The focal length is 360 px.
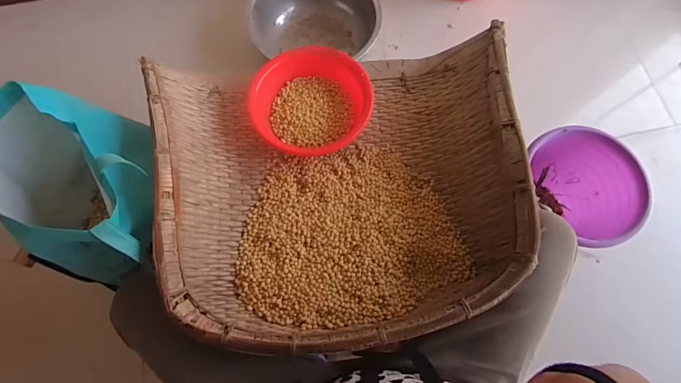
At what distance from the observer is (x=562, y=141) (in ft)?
3.088

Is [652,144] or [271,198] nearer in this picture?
[271,198]

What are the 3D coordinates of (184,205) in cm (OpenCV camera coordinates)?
(-24.5, 2.2, 56.7)

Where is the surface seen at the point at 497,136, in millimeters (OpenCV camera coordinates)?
(251, -87, 578)

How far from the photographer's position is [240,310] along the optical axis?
23.01 inches

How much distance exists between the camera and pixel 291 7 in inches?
45.14

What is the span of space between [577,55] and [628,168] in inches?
41.42

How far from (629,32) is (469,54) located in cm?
124.1

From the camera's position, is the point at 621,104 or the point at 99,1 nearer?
the point at 99,1

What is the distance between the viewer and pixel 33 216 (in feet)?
2.053

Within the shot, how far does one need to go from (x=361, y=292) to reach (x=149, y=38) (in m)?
1.289

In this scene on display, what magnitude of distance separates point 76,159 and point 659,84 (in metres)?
1.998

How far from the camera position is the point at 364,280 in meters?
0.587

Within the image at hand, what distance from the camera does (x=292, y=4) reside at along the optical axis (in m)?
1.144

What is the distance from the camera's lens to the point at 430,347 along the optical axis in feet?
1.856

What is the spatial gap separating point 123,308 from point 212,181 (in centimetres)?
24.1

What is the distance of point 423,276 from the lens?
626mm

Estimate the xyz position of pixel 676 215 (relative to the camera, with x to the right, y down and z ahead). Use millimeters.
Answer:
(1135, 80, 1220)

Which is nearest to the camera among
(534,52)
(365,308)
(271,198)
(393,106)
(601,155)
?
(365,308)

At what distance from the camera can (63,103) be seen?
582 mm

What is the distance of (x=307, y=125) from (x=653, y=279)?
4.912 ft

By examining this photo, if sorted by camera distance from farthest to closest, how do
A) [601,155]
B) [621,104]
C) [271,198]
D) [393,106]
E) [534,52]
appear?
1. [534,52]
2. [621,104]
3. [601,155]
4. [393,106]
5. [271,198]

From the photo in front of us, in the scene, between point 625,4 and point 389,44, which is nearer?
point 389,44
